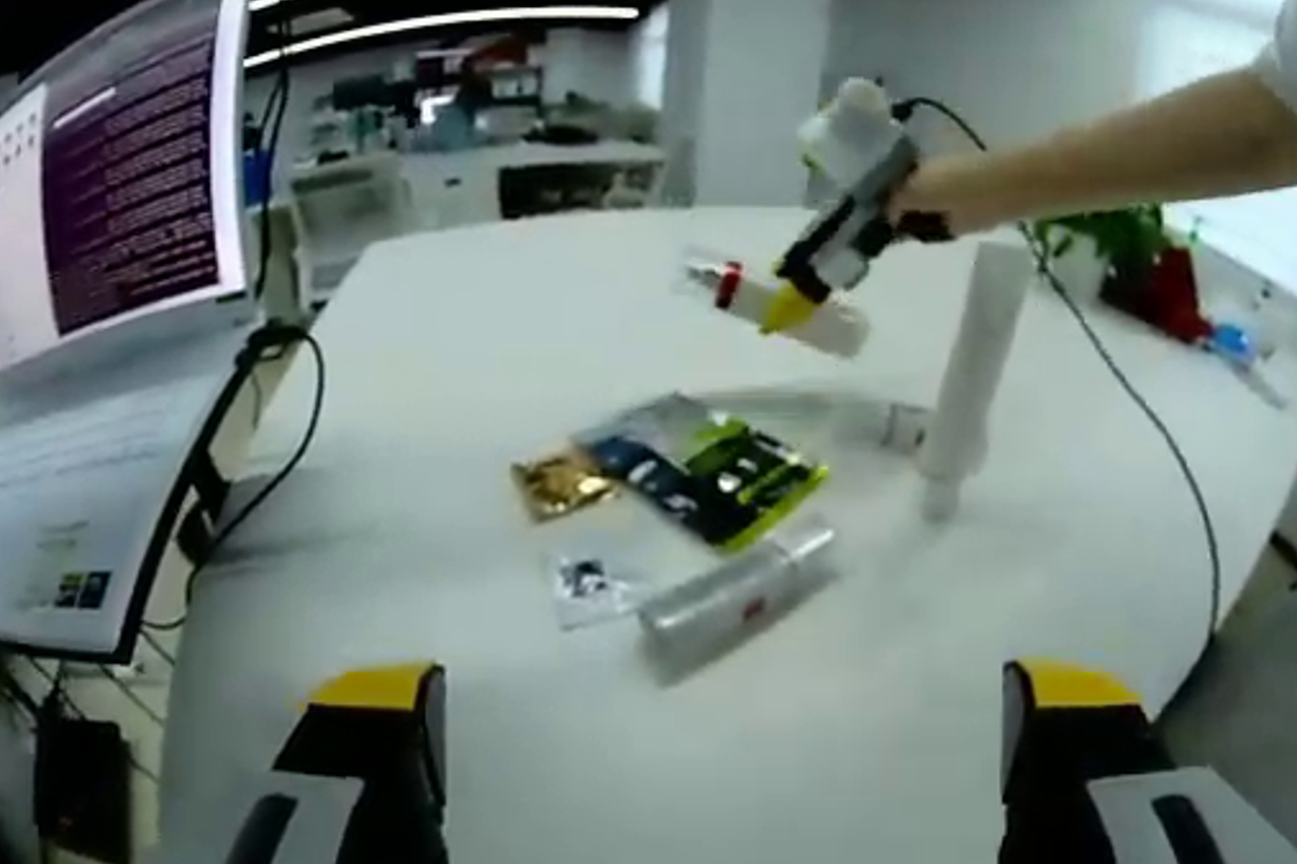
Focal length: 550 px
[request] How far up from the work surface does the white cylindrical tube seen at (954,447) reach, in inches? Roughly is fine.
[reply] In this pose, the height of the white cylindrical tube seen at (954,447) is 7 in.
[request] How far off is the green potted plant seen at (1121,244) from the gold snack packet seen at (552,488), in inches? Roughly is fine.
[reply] The distance from the gold snack packet seen at (552,488) to the green potted plant seen at (1121,244) is 42 in.
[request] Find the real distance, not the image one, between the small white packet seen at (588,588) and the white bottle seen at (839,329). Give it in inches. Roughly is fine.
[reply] A string stretched from the small white packet seen at (588,588) to the white bottle seen at (839,329) would measure 11 in.
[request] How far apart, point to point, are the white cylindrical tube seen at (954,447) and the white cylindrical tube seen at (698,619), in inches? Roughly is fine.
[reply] The vector from the white cylindrical tube seen at (954,447) to the white cylindrical tube seen at (698,619) has a length of 8 in.
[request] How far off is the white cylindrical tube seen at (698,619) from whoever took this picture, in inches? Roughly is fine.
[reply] The white cylindrical tube seen at (698,619) is at a depth of 10 in.
